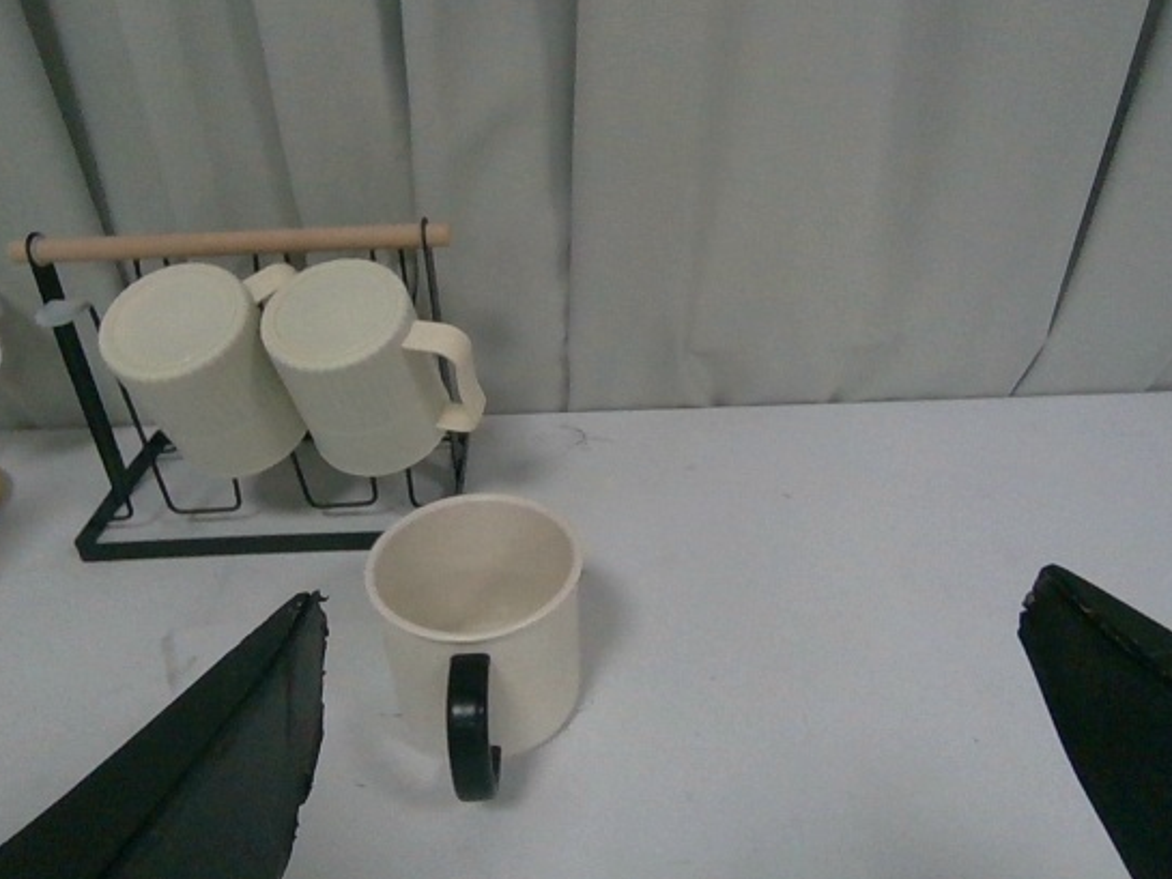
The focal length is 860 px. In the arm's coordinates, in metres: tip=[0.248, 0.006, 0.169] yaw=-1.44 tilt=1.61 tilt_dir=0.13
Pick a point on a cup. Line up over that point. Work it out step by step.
Cup: at (472, 579)
Spot straight below the gripper: below the picture
Offset right in the picture: about -0.067 m
Offset up in the picture: about 0.266 m
Picture right, in the arm's axes = (cos(yaw), sin(yaw)) = (cos(-1.44), sin(-1.44)) = (0.130, -0.991)
Picture up, in the arm's axes = (-sin(yaw), cos(yaw)) = (0.991, 0.130)
Move = offset right * picture right + offset up * picture up = -0.067 * (0.130, -0.991) + 0.266 * (0.991, 0.130) = (0.255, 0.101) m
Goal = tip + move = (0.248, 0.006) + (0.255, 0.101) = (0.503, 0.107) m
Length of the move = sqrt(0.255^2 + 0.101^2) = 0.274 m
Lined up before moving (within 0.02 m)? 0.274 >= 0.02, so no
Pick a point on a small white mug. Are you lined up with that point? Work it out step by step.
Small white mug: at (351, 351)
Spot straight below the gripper: below the picture
Offset right in the picture: about -0.117 m
Offset up in the picture: about 0.296 m
Picture right, in the arm's axes = (cos(yaw), sin(yaw)) = (cos(-1.44), sin(-1.44)) = (0.130, -0.991)
Picture up, in the arm's axes = (-sin(yaw), cos(yaw)) = (0.991, 0.130)
Move = offset right * picture right + offset up * picture up = -0.117 * (0.130, -0.991) + 0.296 * (0.991, 0.130) = (0.278, 0.154) m
Goal = tip + move = (0.248, 0.006) + (0.278, 0.154) = (0.526, 0.160) m
Length of the move = sqrt(0.278^2 + 0.154^2) = 0.318 m
Lined up (within 0.02 m)? 0.318 >= 0.02, so no
